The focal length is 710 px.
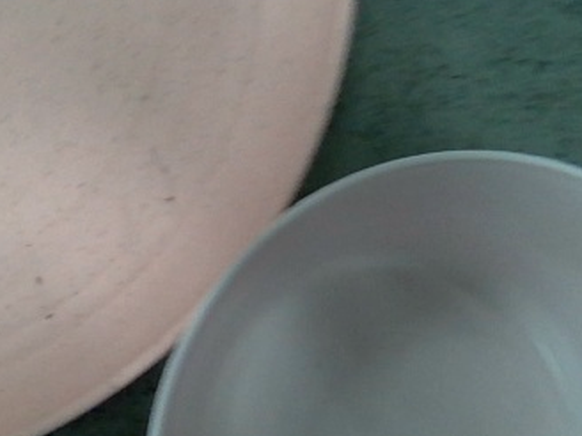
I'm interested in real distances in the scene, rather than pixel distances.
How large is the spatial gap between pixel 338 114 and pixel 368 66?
0.048 ft

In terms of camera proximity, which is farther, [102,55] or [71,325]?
[102,55]

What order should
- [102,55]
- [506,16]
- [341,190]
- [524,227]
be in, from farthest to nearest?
1. [506,16]
2. [102,55]
3. [524,227]
4. [341,190]

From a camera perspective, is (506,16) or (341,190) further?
(506,16)

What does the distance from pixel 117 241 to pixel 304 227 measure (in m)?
0.046

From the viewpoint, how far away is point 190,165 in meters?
0.161

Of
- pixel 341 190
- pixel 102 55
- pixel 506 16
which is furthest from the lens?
pixel 506 16

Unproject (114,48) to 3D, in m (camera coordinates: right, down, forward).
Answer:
(-0.042, -0.040, 0.168)

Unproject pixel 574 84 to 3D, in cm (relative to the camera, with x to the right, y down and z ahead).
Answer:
(7.0, -3.3, 19.2)

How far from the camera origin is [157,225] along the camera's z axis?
157 mm

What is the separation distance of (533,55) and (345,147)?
5.4cm

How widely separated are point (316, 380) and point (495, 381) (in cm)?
4.2

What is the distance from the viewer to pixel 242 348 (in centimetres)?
15.7

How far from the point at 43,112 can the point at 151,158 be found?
0.028m

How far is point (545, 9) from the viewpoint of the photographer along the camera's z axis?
19.5cm

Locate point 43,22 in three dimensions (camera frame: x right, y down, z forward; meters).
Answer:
(-0.058, -0.046, 0.166)

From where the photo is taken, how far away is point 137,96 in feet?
0.548

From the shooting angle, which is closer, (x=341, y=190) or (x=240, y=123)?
(x=341, y=190)

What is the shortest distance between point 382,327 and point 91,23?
0.099 meters

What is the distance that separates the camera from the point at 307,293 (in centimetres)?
16.5

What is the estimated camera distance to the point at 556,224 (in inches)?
5.51

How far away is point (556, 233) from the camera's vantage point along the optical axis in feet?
0.467

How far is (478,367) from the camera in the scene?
0.169m
